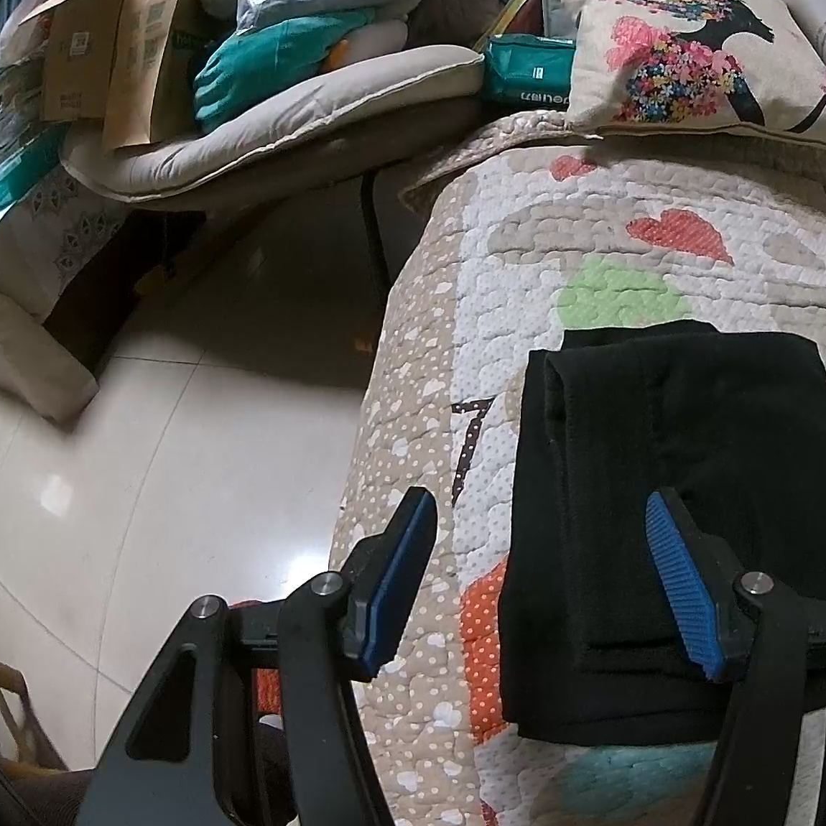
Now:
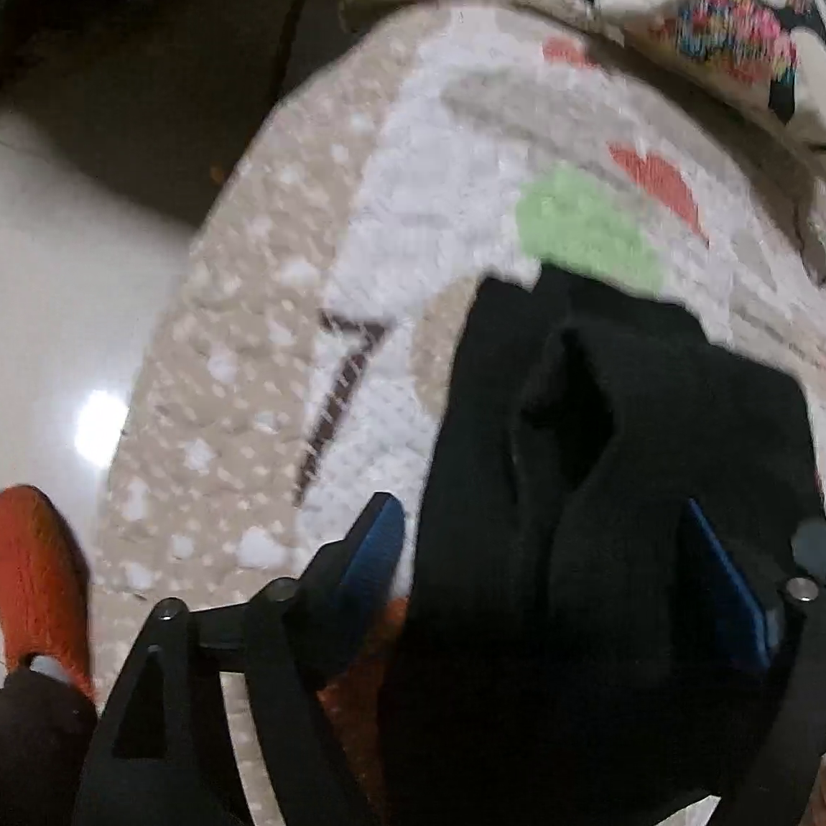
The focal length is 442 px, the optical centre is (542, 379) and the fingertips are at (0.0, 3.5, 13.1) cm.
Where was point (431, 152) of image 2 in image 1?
[492, 290]
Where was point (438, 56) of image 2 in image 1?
[478, 216]
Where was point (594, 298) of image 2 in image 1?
[603, 338]
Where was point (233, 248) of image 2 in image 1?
[391, 386]
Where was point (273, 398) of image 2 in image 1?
[433, 455]
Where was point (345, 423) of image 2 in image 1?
[474, 457]
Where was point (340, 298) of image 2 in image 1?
[459, 393]
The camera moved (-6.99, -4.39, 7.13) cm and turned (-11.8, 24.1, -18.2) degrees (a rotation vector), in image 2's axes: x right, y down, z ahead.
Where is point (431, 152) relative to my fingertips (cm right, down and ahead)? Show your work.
In image 1: (492, 290)
Lens distortion: too large to triangulate
Depth by eye ~ 17.7 cm
Right of the camera ~ -5.1 cm
Down from the camera ~ -10.3 cm
From the fingertips = (right, down, depth) - fingertips = (-5.1, -10.3, 17.7) - (0.0, 3.5, 13.1) = (-5.1, -13.8, 4.6) cm
If I closed now, would that point be between the fingertips? no
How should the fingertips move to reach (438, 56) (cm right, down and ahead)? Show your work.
In image 1: (478, 216)
Lens distortion: too large to triangulate
Depth by eye ~ 21.0 cm
Right of the camera ~ -6.3 cm
Down from the camera ~ -19.6 cm
From the fingertips = (right, down, depth) - fingertips = (-6.3, -19.6, 21.0) - (0.0, 3.5, 13.1) = (-6.3, -23.1, 7.9) cm
If I closed now, would that point be between the fingertips? no
